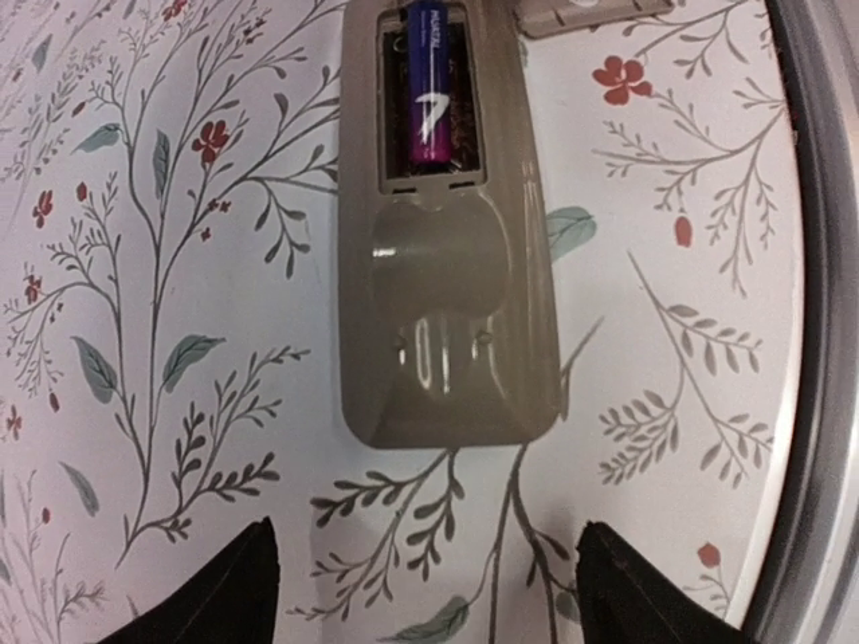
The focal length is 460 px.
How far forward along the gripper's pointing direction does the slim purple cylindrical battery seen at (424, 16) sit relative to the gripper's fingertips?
approximately 5.9 cm

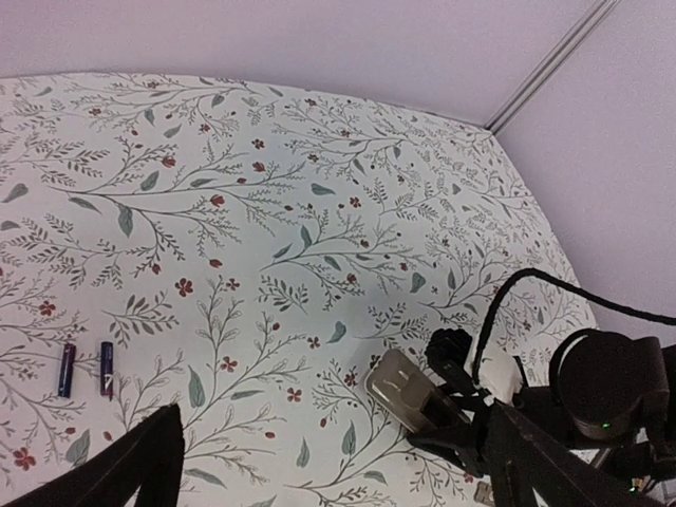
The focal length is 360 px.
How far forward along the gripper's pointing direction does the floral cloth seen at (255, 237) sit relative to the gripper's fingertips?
approximately 26.8 cm

